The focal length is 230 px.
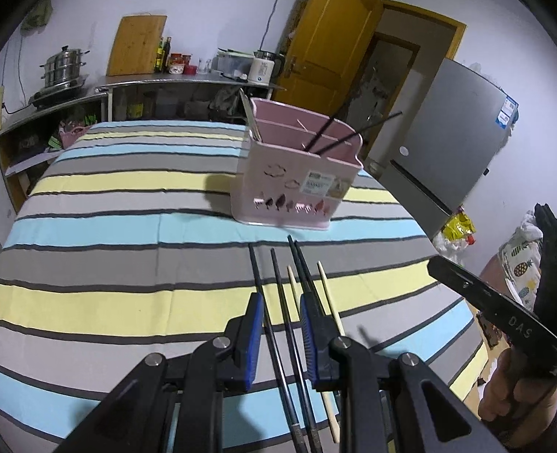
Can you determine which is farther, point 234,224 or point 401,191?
point 401,191

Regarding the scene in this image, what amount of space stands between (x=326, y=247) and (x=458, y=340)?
27.5 centimetres

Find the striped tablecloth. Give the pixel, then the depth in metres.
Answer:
(99, 216), 0.217 metres

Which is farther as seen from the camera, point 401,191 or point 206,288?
point 401,191

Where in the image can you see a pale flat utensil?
(248, 115)

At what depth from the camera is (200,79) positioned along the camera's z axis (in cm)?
100.4

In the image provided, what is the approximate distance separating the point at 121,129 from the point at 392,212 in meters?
0.65

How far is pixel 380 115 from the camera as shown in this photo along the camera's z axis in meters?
3.48

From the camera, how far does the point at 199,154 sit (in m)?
0.38

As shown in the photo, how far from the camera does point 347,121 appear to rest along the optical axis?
3.45m

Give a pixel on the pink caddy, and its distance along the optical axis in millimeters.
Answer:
[296,179], 263 millimeters

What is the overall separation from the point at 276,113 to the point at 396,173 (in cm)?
113.2

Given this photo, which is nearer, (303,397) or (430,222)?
(303,397)

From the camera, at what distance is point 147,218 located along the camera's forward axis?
0.24 m

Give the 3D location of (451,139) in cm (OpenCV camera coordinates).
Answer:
(89.3, -47.2, 85.6)

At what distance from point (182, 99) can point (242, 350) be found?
65.71 inches

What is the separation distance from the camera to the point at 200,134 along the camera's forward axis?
0.47m

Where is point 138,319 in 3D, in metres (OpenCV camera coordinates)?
(-0.125, 0.080, 0.159)

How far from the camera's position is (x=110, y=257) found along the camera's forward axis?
0.19 meters

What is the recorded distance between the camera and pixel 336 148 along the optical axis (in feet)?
0.95
